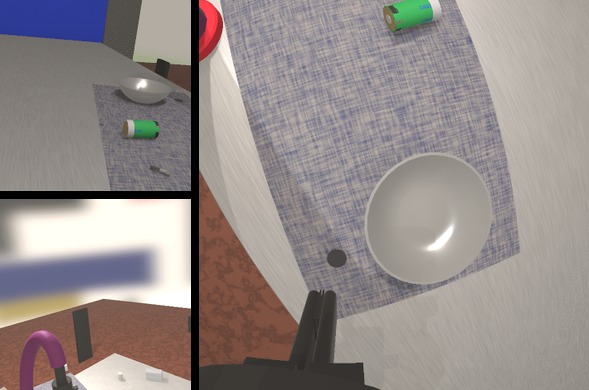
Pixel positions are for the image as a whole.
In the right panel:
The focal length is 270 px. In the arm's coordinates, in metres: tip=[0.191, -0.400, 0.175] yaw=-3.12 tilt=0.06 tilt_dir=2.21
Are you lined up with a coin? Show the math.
Coin: pixel (337, 258)
Spot straight below the gripper: (331, 221)
Error right in the picture ≈ 0.006 m
Error up in the picture ≈ -0.046 m
Picture right, in the arm's axes = (cos(yaw), sin(yaw)) = (cos(-3.12), sin(-3.12)) = (-1.000, -0.022)
Picture up, in the arm's axes = (-sin(yaw), cos(yaw)) = (0.022, -1.000)
Move = error right * picture right + error up * picture up = 0.006 * (-1.000, -0.022) + (-0.046) * (0.022, -1.000) = (-0.007, 0.046) m
New position = tip + move = (0.191, -0.400) + (-0.007, 0.046) = (0.184, -0.354) m
Distance to move = sqrt((-0.007)^2 + 0.046^2) = 0.047 m
Lined up (within 0.02 m)? 0.047 >= 0.02, so no
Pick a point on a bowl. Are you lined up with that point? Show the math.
Bowl: pixel (428, 218)
Spot straight below the gripper: (331, 221)
Error right in the picture ≈ 0.115 m
Error up in the picture ≈ 0.001 m
Picture right, in the arm's axes = (cos(yaw), sin(yaw)) = (cos(-3.12), sin(-3.12)) = (-1.000, -0.022)
Picture up, in the arm's axes = (-sin(yaw), cos(yaw)) = (0.022, -1.000)
Move = error right * picture right + error up * picture up = 0.115 * (-1.000, -0.022) + 0.001 * (0.022, -1.000) = (-0.115, -0.004) m
New position = tip + move = (0.191, -0.400) + (-0.115, -0.004) = (0.076, -0.404) m
Distance to move = sqrt((-0.115)^2 + (-0.004)^2) = 0.115 m
Lined up (within 0.02 m)? 0.115 >= 0.02, so no
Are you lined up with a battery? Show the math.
Battery: pixel (411, 12)
Spot straight below the gripper: (331, 221)
Error right in the picture ≈ 0.091 m
Error up in the picture ≈ 0.237 m
Picture right, in the arm's axes = (cos(yaw), sin(yaw)) = (cos(-3.12), sin(-3.12)) = (-1.000, -0.022)
Picture up, in the arm's axes = (-sin(yaw), cos(yaw)) = (0.022, -1.000)
Move = error right * picture right + error up * picture up = 0.091 * (-1.000, -0.022) + 0.237 * (0.022, -1.000) = (-0.086, -0.239) m
New position = tip + move = (0.191, -0.400) + (-0.086, -0.239) = (0.105, -0.639) m
Distance to move = sqrt((-0.086)^2 + (-0.239)^2) = 0.254 m
Lined up (within 0.02 m)? 0.254 >= 0.02, so no
